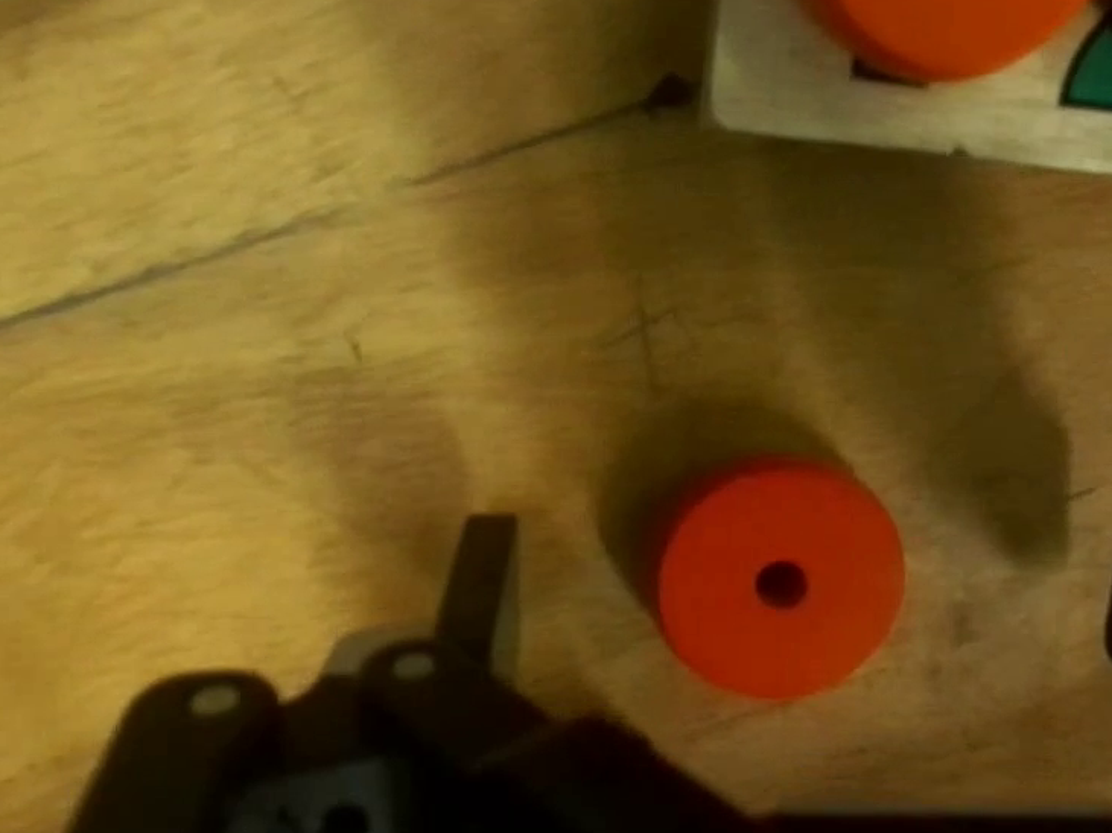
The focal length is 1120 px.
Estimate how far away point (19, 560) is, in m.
0.164
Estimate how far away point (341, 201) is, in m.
0.155
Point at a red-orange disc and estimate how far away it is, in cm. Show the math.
Position in the image: (778, 590)
Edge pixels: (662, 552), (899, 607)
Apparent size = sqrt((899 - 662)^2 + (607 - 552)^2) = 243 px
Real size: about 3.5 cm
Distance = focal length * real size / apparent size = 1120 * 3.5 / 243 = 16.1 cm
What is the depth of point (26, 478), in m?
0.161
